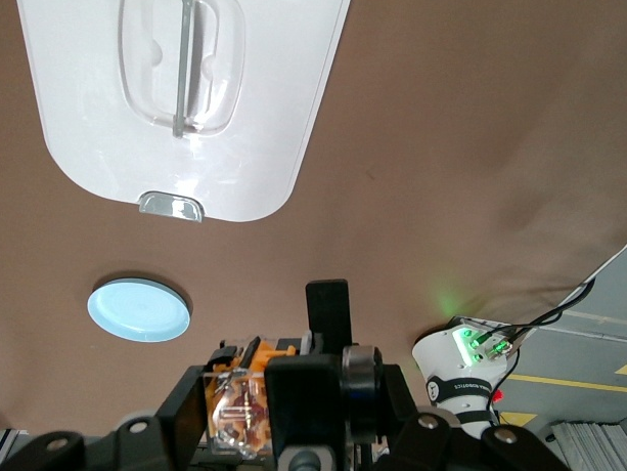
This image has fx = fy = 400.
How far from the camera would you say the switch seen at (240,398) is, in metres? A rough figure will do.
0.14 m
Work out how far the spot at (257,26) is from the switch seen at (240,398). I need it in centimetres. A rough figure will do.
28 cm
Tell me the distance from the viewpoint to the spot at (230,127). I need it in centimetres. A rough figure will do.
37 cm
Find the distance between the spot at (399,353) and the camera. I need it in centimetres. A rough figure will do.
94 cm
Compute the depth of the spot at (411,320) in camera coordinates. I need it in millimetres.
847 mm
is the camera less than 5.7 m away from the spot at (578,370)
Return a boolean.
true
